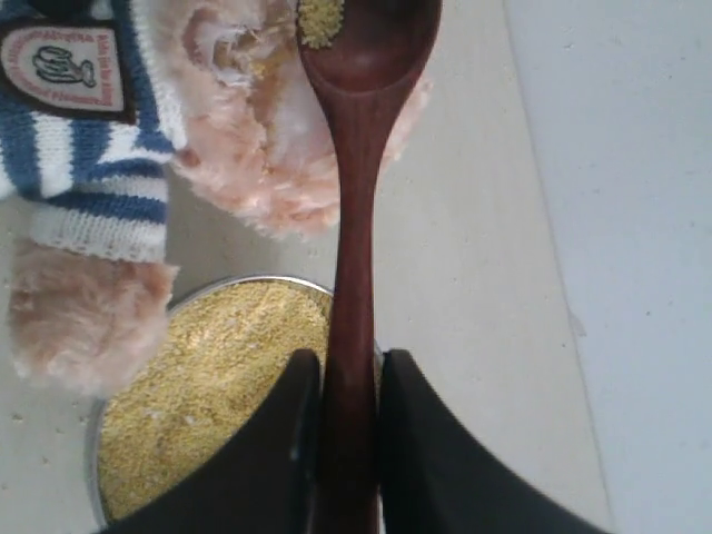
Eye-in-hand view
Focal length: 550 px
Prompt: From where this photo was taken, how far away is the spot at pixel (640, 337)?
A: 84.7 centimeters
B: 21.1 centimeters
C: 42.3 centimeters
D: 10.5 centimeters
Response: C

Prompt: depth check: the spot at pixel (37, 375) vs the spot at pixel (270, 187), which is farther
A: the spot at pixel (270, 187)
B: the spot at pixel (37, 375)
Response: A

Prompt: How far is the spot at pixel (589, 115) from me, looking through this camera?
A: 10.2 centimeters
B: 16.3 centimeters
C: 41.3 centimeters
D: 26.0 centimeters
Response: C

